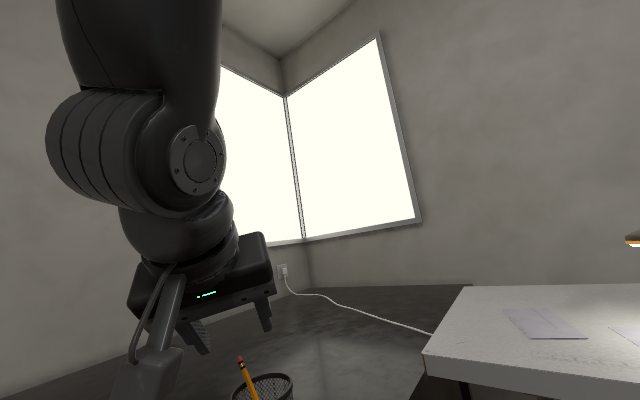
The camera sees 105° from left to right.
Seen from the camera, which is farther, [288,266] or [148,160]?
[288,266]

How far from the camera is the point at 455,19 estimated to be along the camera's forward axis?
123.4 cm

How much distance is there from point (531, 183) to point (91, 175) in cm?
134.4

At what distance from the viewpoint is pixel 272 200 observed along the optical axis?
1608mm

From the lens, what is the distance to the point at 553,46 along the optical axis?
1006 millimetres

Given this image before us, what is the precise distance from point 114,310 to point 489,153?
64.77 inches

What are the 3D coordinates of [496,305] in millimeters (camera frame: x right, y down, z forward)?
(467, 279, 653)

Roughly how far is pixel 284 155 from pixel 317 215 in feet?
1.657

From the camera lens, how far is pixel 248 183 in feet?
4.877

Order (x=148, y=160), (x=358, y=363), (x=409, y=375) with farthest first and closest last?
(x=358, y=363) → (x=409, y=375) → (x=148, y=160)

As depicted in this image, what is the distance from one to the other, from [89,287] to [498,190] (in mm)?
1642

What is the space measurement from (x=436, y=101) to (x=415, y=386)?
125.5 cm

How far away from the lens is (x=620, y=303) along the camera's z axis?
54.6cm

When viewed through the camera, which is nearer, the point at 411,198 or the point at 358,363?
the point at 358,363

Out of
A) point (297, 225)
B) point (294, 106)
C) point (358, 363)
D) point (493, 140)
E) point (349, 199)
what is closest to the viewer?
point (358, 363)

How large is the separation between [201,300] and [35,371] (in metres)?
0.993

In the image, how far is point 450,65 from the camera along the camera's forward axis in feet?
4.061

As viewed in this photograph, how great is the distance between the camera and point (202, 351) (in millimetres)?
270

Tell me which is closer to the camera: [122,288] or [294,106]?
[122,288]

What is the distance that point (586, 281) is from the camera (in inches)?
36.12

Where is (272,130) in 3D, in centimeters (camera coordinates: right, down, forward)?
(-33.9, -49.6, 176.1)

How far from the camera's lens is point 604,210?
89.9 centimetres

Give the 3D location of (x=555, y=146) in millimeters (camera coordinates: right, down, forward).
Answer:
(942, -214, 987)
